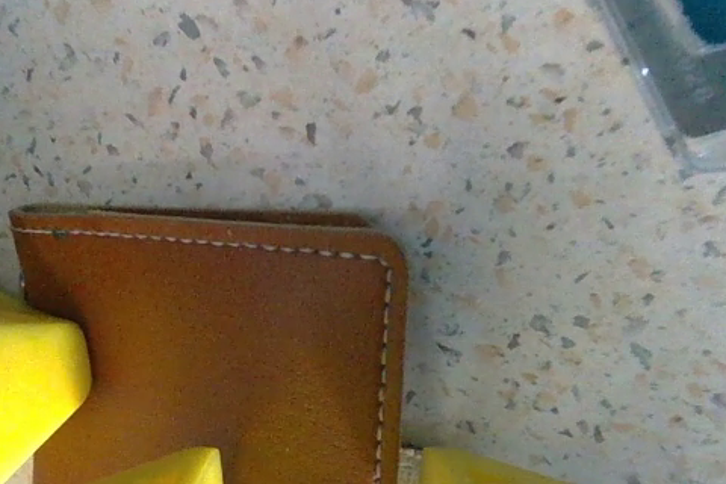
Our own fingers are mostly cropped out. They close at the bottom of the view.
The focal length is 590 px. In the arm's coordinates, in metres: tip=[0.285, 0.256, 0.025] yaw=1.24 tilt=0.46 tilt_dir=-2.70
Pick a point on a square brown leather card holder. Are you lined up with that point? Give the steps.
Square brown leather card holder: at (242, 333)
Spot straight below the gripper: (333, 456)
Gap right in the image ≈ -0.016 m
Gap up in the image ≈ 0.020 m
Image right, in the arm's axes = (cos(yaw), sin(yaw)) = (cos(1.24), sin(1.24)) = (0.325, 0.946)
Image up, in the arm's axes = (-sin(yaw), cos(yaw)) = (-0.946, 0.325)
Move = gap right × image right + gap up × image up = -0.016 × (0.325, 0.946) + 0.020 × (-0.946, 0.325) = (-0.024, -0.009) m
Goal = tip + move = (0.285, 0.256) + (-0.024, -0.009) = (0.261, 0.247) m
Distance to move = √((-0.024)² + (-0.009)²) = 0.026 m
Lined up (within 0.02 m)? 0.026 ≥ 0.02, so no
